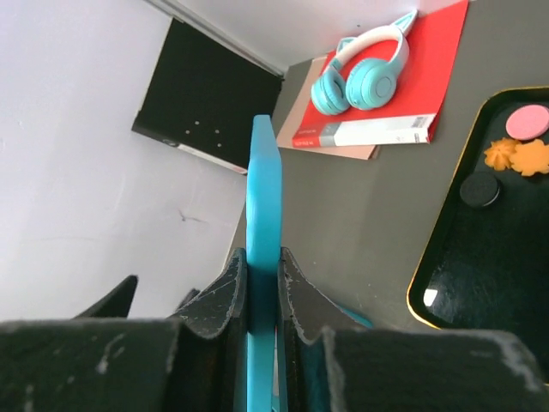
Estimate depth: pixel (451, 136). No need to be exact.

Roughly 49 centimeters.

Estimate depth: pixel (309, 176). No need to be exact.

Roughly 71 centimeters.

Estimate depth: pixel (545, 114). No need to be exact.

Roughly 39 centimeters.

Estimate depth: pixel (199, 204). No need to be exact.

Roughly 92 centimeters.

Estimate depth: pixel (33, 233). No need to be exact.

Roughly 72 centimeters.

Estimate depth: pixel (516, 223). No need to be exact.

Roughly 39 centimeters.

